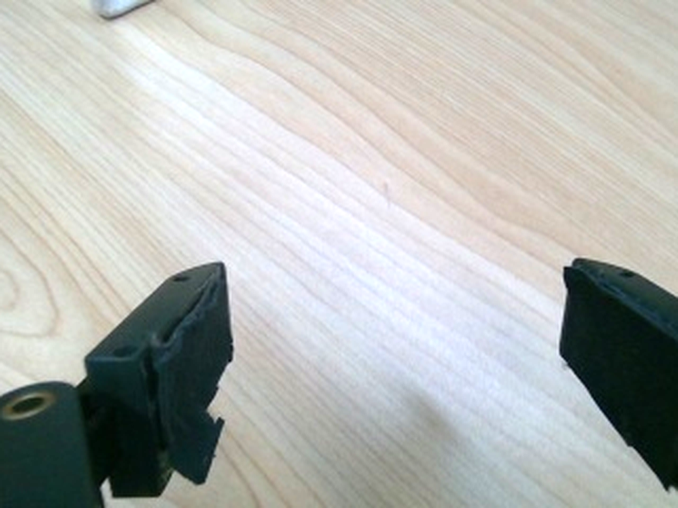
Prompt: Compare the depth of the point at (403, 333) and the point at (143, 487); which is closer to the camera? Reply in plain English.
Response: Between the point at (403, 333) and the point at (143, 487), the one more in the foreground is the point at (143, 487).

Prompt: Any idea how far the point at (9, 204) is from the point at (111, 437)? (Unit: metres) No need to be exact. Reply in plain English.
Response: The distance separating the point at (9, 204) and the point at (111, 437) is roughly 0.11m.

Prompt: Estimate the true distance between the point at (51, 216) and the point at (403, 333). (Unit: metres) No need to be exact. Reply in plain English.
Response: Measured in 3D, the distance from the point at (51, 216) to the point at (403, 333) is 0.11m.

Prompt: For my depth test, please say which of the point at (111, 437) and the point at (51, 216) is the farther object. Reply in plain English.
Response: Of the point at (111, 437) and the point at (51, 216), the more distant from the viewpoint is the point at (51, 216).

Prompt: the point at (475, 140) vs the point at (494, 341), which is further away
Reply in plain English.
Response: Given the point at (475, 140) and the point at (494, 341), the farther one from the lens is the point at (475, 140).

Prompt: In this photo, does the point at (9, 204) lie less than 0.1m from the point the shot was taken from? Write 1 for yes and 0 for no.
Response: 0

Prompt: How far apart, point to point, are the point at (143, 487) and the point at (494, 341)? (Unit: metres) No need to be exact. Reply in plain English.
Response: The point at (143, 487) and the point at (494, 341) are 0.11m apart.

